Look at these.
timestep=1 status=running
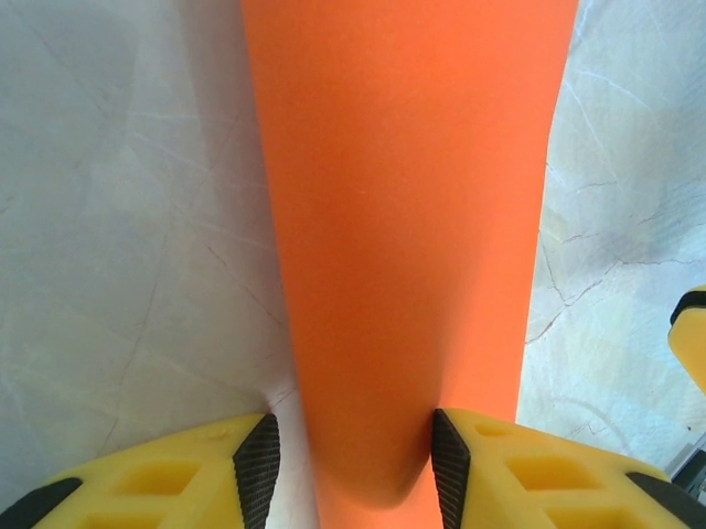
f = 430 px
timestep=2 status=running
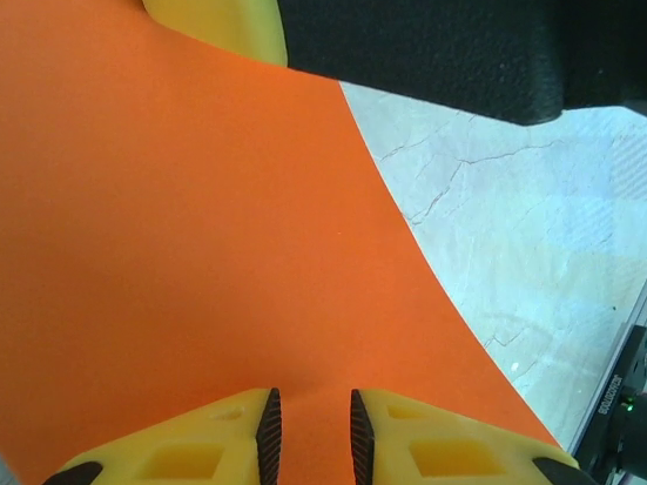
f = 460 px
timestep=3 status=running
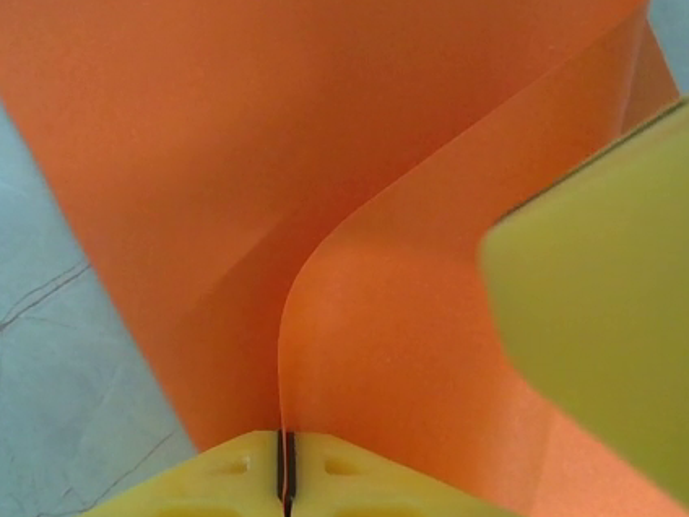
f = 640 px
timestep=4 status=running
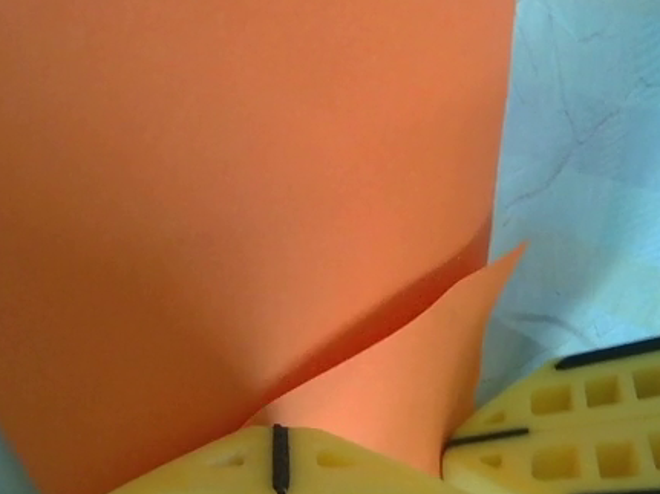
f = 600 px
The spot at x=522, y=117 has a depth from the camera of 0.128 m.
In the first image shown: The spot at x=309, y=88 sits 0.066 m from the camera.
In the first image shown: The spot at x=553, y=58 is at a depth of 0.100 m.
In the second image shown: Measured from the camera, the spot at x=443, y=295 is 0.169 m away.
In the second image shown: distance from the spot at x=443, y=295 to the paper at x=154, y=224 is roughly 0.113 m
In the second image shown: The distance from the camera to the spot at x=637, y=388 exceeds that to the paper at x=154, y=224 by 0.331 m.
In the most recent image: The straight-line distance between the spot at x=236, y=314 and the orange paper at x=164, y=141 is 0.029 m.
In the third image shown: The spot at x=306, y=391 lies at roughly 0.095 m from the camera.
